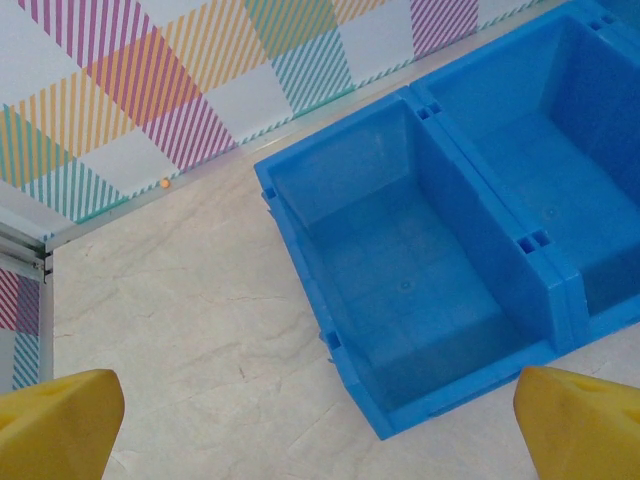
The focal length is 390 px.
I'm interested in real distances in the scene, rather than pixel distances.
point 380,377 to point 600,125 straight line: 29.9cm
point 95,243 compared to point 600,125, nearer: Point 600,125
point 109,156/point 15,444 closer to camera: Point 15,444
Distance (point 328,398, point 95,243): 36.9cm
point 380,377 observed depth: 34.8cm
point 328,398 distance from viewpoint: 35.6cm
